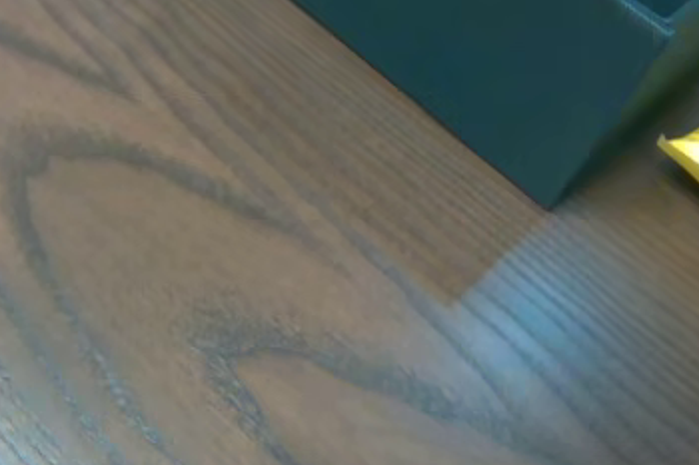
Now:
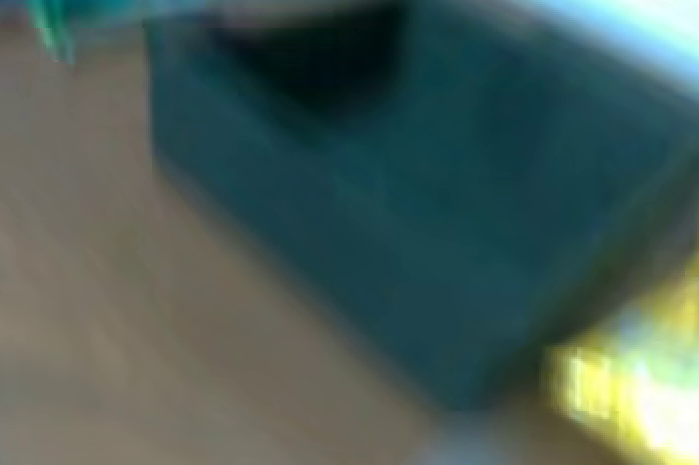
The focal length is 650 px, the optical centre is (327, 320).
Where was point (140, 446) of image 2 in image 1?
[200, 219]
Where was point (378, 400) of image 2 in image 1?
[466, 175]
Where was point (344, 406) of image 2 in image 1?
[427, 181]
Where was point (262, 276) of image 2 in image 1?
[328, 38]
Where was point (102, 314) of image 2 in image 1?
[148, 78]
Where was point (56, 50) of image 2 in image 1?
out of view
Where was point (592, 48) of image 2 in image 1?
out of view
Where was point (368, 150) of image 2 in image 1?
out of view
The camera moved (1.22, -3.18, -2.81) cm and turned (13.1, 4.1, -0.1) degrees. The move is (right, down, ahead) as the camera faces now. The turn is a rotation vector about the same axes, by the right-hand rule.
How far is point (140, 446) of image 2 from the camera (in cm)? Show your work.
In image 1: (200, 219)
Lens distortion: small
Without the rotation = (200, 219) rotated by (-13.1, -4.1, 0.1) degrees = (152, 368)
Parallax in y = 368 - 446 = -78 px
Pixels from centre = 368 - 320 = 48 px
Depth = (focal length · move down - pixels from centre · move ahead) / parallax = (650 · (-3.18) - 48 · (-2.81)) / (-78) = (-2067 - (-134.88)) / (-78) = -1932.12 / (-78) = 24.8 cm
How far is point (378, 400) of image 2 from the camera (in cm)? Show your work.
In image 1: (466, 175)
Lens distortion: small
Without the rotation = (466, 175) rotated by (-13.1, -4.1, 0.1) degrees = (415, 327)
Parallax in y = 327 - 400 = -73 px
Pixels from centre = 327 - 320 = 7 px
Depth = (focal length · move down - pixels from centre · move ahead) / parallax = (650 · (-3.18) - 7 · (-2.81)) / (-73) = (-2067 - (-19.67)) / (-73) = -2047.33 / (-73) = 28.0 cm
